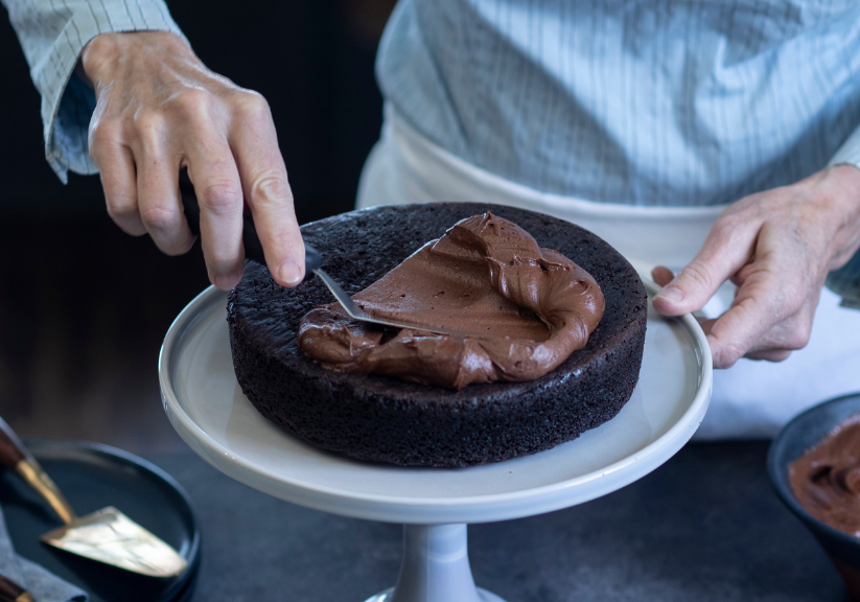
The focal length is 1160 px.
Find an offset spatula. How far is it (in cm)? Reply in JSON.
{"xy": [310, 263], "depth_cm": 57.4}
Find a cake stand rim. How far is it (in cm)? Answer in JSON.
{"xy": [425, 505], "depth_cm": 50.6}
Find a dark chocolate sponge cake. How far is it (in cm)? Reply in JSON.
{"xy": [427, 407], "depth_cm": 54.4}
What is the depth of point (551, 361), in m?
0.55
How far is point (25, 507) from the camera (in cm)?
73.5
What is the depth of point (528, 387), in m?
0.55
